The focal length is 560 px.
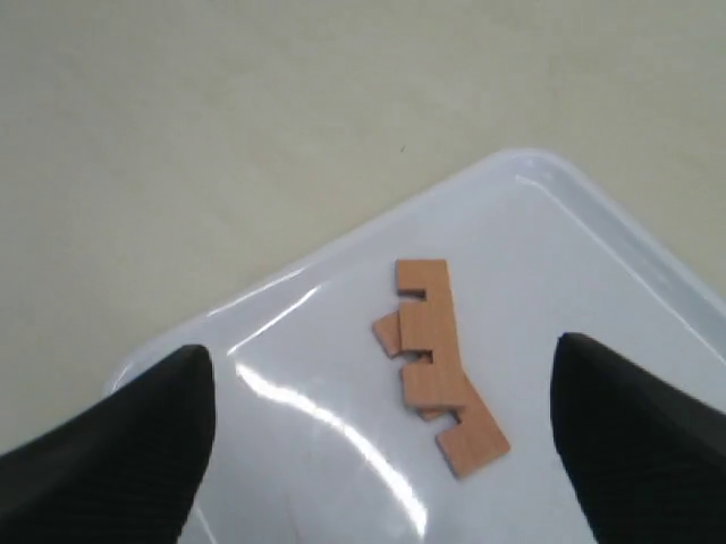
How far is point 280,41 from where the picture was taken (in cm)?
36.2

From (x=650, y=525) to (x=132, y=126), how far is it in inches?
12.59

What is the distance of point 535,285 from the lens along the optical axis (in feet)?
0.893

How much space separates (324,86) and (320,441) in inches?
8.26

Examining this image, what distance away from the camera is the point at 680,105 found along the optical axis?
33.8 centimetres

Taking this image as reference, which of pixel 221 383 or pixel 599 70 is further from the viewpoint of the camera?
pixel 599 70

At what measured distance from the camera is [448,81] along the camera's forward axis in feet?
1.136

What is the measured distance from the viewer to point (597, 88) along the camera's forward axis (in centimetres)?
34.4

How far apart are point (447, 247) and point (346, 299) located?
0.059m

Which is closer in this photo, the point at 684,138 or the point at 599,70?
the point at 684,138

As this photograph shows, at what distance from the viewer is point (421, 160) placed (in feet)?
1.030

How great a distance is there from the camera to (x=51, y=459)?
7.1 cm

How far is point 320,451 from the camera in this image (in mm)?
232

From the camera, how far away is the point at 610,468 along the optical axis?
0.085m

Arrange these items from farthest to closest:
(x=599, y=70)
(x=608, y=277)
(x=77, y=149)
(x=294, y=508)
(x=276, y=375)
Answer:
(x=599, y=70) → (x=77, y=149) → (x=608, y=277) → (x=276, y=375) → (x=294, y=508)

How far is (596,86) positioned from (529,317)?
0.168 meters

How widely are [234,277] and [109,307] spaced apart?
0.193 ft

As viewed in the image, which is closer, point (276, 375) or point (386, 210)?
point (276, 375)

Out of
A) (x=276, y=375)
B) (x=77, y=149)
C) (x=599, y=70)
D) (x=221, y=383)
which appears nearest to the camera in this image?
(x=221, y=383)

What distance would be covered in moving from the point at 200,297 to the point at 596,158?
22.7cm

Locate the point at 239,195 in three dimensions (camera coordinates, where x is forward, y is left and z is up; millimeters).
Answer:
(300, 65, 29)

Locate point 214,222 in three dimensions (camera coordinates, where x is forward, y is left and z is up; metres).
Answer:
(0.291, 0.076, 0.014)

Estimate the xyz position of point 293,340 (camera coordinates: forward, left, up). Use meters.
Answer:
(0.256, 0.031, -0.042)
